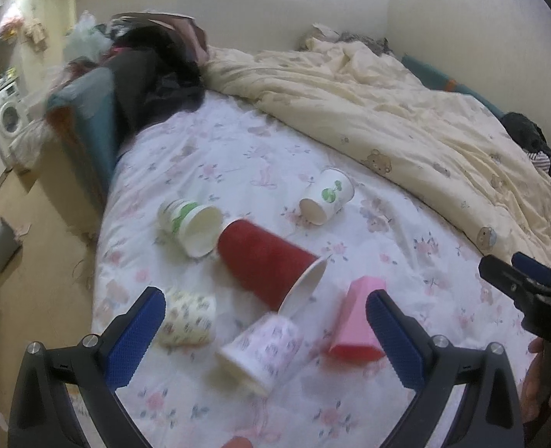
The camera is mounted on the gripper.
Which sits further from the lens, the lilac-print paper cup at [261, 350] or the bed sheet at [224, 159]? bed sheet
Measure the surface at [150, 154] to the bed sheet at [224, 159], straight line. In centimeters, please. 16.0
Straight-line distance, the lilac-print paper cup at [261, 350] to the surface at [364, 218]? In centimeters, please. 30.3
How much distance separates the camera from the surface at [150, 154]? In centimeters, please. 43.0
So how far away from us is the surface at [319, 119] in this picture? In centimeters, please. 51.5
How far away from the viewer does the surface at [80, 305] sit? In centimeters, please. 64.7
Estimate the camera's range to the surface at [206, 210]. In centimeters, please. 29.5
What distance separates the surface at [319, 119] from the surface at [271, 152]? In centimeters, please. 14.8
